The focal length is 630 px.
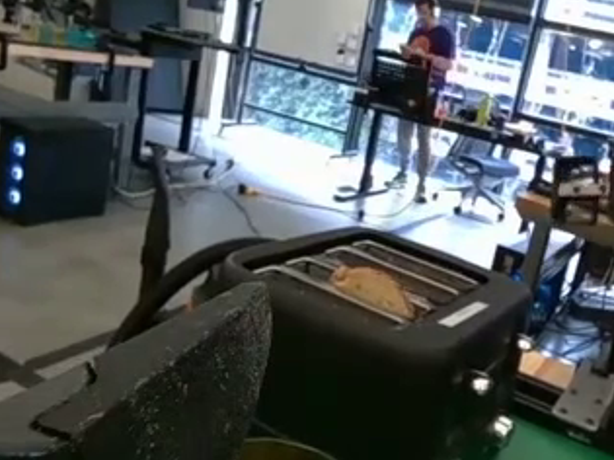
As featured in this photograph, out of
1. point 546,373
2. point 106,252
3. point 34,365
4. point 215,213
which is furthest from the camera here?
point 215,213

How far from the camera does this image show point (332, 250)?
2.056 feet

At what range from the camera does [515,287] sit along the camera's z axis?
0.59 meters

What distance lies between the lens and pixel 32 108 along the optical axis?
12.097 ft

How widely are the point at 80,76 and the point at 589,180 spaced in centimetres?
390.2

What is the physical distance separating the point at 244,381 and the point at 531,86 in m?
4.67

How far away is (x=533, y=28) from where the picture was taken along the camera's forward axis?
4.30 meters

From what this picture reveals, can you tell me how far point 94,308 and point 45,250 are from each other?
0.64m

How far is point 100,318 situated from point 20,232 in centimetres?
97.8

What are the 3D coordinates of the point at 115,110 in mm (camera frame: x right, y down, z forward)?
(-1082, -706, 3943)

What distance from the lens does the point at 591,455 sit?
62.8cm

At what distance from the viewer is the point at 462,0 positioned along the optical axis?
4.56m

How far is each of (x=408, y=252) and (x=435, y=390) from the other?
0.24 meters

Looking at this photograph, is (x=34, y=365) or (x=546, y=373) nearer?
(x=546, y=373)

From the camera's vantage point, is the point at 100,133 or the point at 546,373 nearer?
the point at 546,373

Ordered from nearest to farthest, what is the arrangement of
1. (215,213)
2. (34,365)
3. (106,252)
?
(34,365)
(106,252)
(215,213)

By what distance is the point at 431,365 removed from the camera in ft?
1.42

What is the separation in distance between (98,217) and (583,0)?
3.45 metres

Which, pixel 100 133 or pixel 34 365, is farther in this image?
pixel 100 133

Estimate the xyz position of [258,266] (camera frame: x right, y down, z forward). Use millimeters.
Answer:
(-37, 30, 548)

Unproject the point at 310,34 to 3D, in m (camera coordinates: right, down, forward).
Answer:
(0.046, -1.542, 4.992)

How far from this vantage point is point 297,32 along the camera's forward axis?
5.04m

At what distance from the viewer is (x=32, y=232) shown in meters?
3.35
